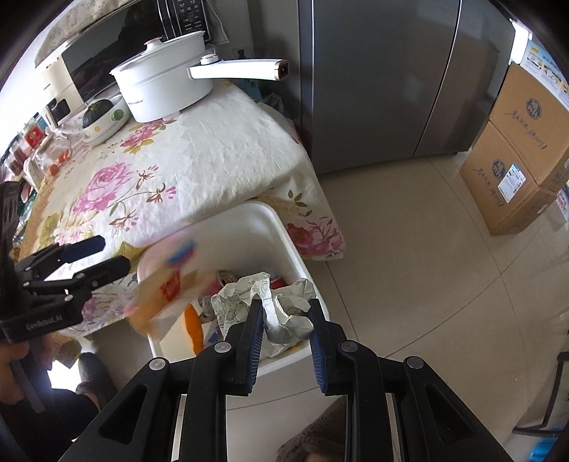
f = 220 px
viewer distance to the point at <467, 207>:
60.1 cm.
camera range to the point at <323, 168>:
58.4 cm.
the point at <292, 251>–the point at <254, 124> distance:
22.8 cm.
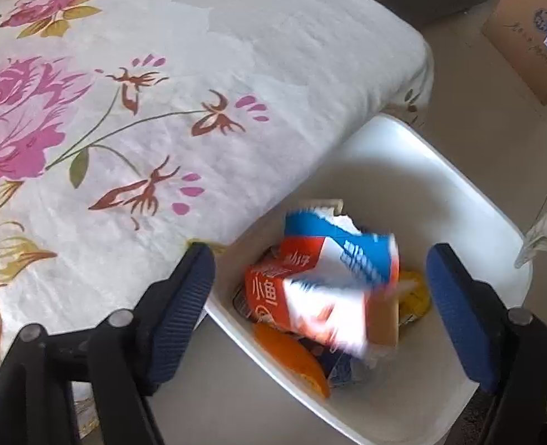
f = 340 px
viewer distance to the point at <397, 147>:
29.3 cm.
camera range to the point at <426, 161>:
27.8 cm.
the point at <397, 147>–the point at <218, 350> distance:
34.2 cm.
